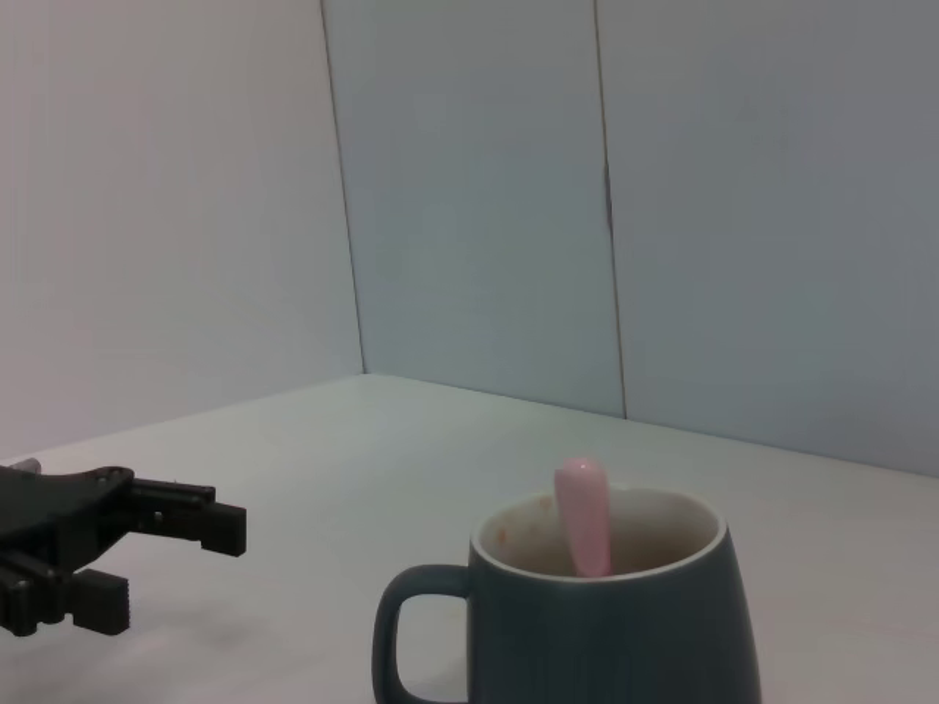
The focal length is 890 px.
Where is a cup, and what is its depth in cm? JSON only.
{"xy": [656, 631], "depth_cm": 25.2}
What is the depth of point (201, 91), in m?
0.866
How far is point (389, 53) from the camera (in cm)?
85.6
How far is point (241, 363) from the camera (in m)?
0.929
